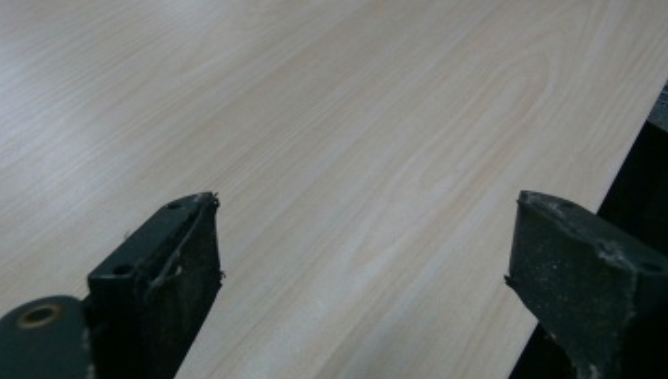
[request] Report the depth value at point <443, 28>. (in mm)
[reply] Point <443, 28> sits about 272 mm away.
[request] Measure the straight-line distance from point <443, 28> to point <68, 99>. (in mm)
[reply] Best guess: 250 mm.
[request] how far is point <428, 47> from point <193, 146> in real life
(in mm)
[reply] Roughly 158 mm in a straight line.
